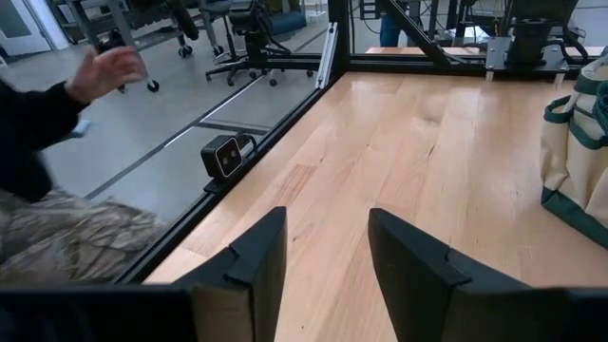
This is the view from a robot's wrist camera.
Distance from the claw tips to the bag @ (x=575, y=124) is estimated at 302 millimetres.
